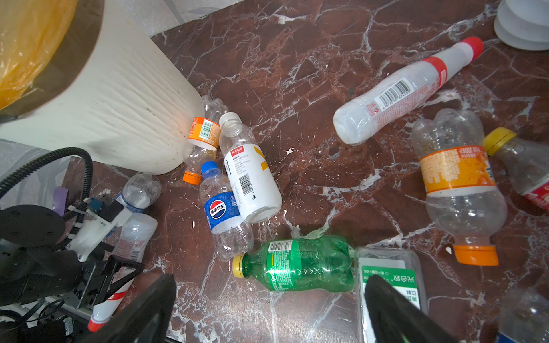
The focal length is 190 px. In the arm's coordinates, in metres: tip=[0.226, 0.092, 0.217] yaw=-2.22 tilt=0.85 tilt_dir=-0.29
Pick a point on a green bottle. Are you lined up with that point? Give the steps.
Green bottle: pixel (300, 261)
Where the gripper would land if it went straight down: (316, 258)
Offset right in the image ≈ -0.019 m
Offset up in the image ≈ -0.003 m
Image right, in the arm's axes = (cos(yaw), sin(yaw)) = (cos(-2.22), sin(-2.22)) = (-0.605, -0.797)
Image up, in the arm's axes = (-sin(yaw), cos(yaw)) = (0.797, -0.605)
Move = offset right * image right + offset up * image up = -0.019 * (-0.605, -0.797) + (-0.003) * (0.797, -0.605) = (0.009, 0.017) m
Goal = tip + move = (0.226, 0.092) + (0.009, 0.017) = (0.235, 0.109) m
Distance to move = sqrt(0.009^2 + 0.017^2) = 0.019 m
Lined up (within 0.02 m)? 0.019 < 0.02, so yes
